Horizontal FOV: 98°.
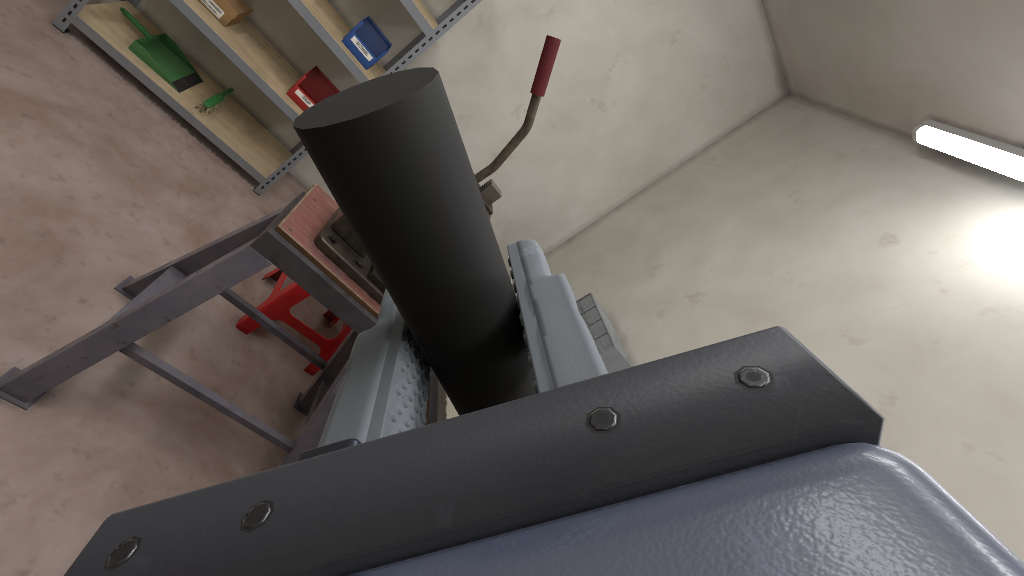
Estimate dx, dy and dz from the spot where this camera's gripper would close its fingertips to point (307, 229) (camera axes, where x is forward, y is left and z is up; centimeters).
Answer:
(92.0, 47.7, 13.9)

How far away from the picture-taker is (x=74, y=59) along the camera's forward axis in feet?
5.569

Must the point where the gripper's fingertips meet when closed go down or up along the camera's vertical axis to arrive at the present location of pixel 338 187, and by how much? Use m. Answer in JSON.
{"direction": "up", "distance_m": 0.018}

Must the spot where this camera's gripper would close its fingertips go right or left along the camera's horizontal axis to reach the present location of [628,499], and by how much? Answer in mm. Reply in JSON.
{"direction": "right", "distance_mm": 28}

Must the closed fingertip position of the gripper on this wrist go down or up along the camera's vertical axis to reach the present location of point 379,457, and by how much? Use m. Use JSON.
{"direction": "down", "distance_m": 0.027}

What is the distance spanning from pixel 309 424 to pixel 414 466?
1.333 metres

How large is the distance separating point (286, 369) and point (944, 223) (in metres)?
2.498

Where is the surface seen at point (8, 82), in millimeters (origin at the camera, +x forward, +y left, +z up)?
(1428, 1609, 657)

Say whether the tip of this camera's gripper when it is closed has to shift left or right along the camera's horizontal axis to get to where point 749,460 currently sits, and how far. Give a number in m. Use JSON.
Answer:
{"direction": "right", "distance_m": 0.042}

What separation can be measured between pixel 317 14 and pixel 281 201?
0.914m

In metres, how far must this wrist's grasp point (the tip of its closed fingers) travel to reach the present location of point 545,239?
2.856

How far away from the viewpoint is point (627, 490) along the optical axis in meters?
0.052

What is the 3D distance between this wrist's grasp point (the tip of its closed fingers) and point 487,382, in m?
0.042

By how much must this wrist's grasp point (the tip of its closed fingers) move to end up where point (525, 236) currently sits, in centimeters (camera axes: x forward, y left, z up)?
(279.6, -10.4, 33.8)

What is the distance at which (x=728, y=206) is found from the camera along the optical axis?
2.310m

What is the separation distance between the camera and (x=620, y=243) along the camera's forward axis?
2643mm

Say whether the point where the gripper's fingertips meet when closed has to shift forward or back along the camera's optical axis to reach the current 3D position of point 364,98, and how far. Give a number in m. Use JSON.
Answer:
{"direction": "back", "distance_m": 0.067}

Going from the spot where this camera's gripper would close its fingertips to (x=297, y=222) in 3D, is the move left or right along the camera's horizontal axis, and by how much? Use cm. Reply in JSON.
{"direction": "left", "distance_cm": 49.2}

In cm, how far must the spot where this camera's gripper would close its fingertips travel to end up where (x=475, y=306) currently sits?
4.7

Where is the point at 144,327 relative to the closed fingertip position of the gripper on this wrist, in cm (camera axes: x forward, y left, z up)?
(86.3, 82.2, -9.2)
